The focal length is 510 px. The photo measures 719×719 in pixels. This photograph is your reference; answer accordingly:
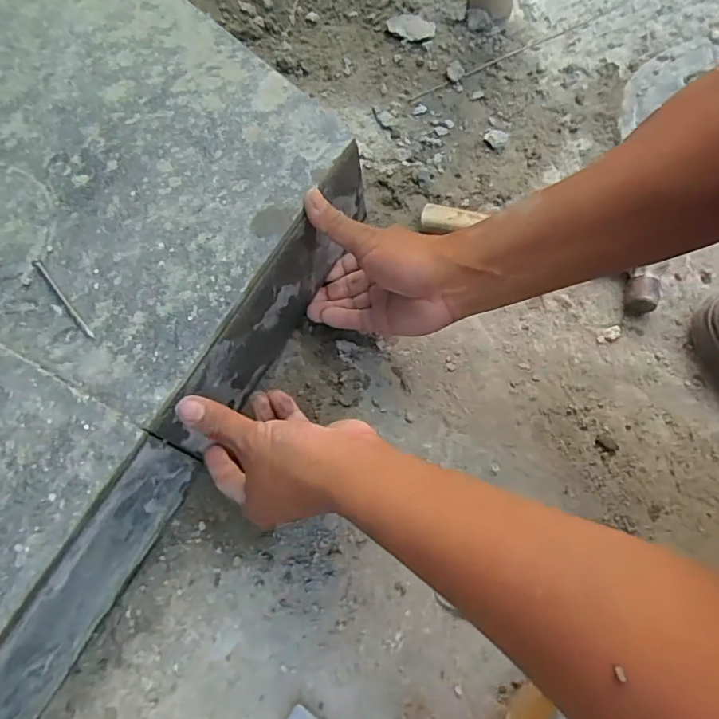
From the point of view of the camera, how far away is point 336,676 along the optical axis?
0.353 m

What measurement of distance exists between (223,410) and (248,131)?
22.1 cm

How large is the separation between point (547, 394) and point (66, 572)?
39.6 centimetres

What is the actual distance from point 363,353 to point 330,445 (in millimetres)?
171

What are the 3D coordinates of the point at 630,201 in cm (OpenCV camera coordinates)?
(16.8, -9.8, 31.9)

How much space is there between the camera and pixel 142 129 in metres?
0.408

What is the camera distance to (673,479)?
0.459m

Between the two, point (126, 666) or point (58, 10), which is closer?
point (126, 666)

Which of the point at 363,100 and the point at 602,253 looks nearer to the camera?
the point at 602,253

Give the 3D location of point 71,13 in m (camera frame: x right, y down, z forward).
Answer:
(-0.267, -0.321, 0.474)

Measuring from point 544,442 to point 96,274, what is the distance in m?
0.382

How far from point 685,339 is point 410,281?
0.327 metres

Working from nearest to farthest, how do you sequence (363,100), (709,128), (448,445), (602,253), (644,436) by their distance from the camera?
1. (709,128)
2. (602,253)
3. (448,445)
4. (644,436)
5. (363,100)

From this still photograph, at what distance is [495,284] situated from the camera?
1.164 ft

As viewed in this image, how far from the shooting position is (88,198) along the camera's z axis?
1.258 ft

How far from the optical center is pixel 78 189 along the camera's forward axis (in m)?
0.388

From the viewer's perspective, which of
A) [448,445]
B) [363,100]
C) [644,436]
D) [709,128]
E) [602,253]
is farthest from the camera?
[363,100]

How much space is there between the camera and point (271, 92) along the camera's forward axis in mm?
409

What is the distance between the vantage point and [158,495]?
361 millimetres

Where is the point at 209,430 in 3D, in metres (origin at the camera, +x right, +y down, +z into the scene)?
(-0.095, 0.045, 0.324)

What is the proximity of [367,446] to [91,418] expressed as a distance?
17.4 cm

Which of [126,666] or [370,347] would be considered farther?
[370,347]

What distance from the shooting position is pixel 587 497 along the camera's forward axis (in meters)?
0.439
